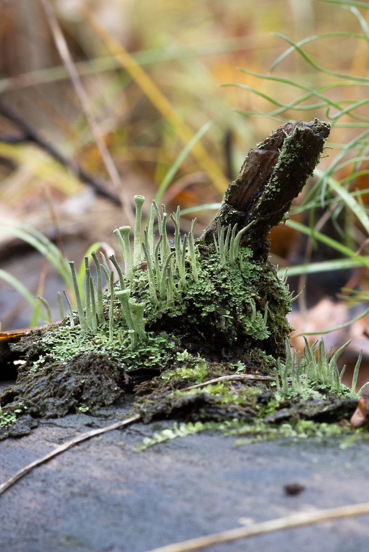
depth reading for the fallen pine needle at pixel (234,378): 15.0 cm.
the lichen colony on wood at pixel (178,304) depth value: 16.1 cm.
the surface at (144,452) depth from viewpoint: 13.2 cm.
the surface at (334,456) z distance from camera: 12.5 cm.
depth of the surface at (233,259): 16.7 cm.
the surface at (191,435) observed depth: 13.4 cm.
